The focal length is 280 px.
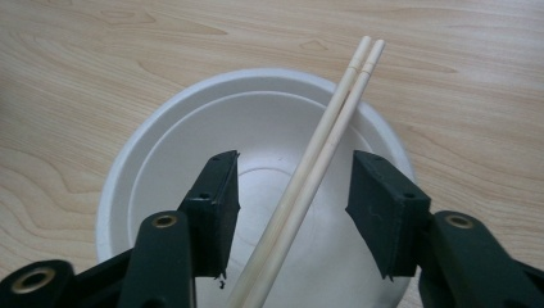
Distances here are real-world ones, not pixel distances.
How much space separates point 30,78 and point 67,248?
0.162 meters

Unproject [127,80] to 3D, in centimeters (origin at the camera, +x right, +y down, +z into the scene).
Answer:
(-11.5, -5.9, 22.1)

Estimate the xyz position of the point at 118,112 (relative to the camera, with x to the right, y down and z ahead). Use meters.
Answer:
(-0.114, -0.031, 0.206)

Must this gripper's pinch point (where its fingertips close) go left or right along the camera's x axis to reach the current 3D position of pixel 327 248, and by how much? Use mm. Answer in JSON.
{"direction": "right", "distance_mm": 21}

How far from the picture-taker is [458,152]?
0.553 ft

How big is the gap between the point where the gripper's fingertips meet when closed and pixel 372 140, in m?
0.044

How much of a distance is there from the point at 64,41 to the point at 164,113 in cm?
19.2

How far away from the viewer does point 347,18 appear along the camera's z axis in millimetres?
234

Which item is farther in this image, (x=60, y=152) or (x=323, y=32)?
(x=323, y=32)

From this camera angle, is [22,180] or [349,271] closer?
[349,271]

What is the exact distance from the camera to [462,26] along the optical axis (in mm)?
218

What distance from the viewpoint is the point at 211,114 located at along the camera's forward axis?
0.152m

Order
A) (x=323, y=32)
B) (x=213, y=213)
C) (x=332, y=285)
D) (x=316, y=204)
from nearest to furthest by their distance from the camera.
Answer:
(x=213, y=213), (x=332, y=285), (x=316, y=204), (x=323, y=32)

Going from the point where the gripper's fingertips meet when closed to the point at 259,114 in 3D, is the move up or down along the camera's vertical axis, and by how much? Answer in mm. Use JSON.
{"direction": "up", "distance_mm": 28}

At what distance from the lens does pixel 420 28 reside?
221 millimetres

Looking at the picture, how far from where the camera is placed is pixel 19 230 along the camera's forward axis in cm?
16.8

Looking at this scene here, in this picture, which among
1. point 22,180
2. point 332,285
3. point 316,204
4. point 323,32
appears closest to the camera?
point 332,285

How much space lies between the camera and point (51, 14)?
0.900ft

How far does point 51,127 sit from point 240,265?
6.89 inches

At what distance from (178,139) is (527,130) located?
0.210m

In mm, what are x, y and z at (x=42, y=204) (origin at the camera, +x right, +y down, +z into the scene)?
(-145, 32, 175)

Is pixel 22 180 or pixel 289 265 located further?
pixel 22 180

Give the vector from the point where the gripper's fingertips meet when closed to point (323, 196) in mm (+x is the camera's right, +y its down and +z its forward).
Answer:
(22, 19, 49)

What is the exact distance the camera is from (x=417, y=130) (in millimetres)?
178

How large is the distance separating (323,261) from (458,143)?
111mm

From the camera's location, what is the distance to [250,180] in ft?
0.558

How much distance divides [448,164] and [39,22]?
1.224ft
